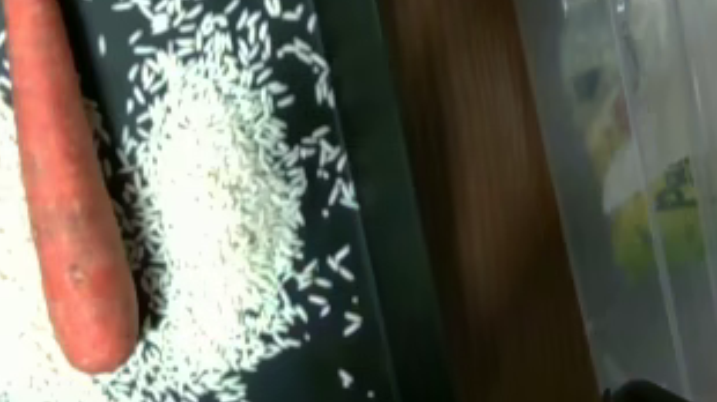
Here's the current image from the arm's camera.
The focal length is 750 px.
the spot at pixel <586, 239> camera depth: 11.4 inches
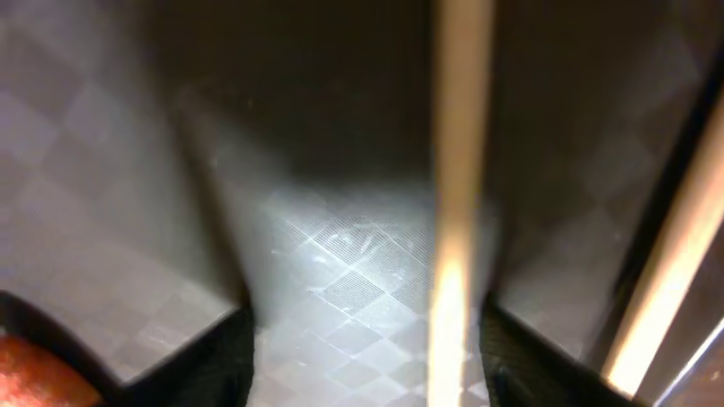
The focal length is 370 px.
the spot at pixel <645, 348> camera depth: 3.9 inches
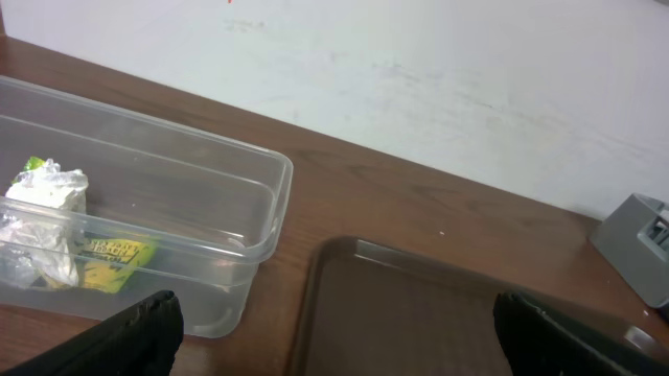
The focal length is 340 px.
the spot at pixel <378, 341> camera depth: 11.3 inches
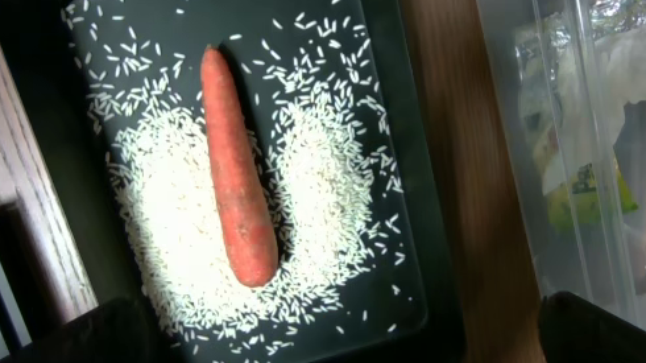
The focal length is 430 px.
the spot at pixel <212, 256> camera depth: 10.4 inches
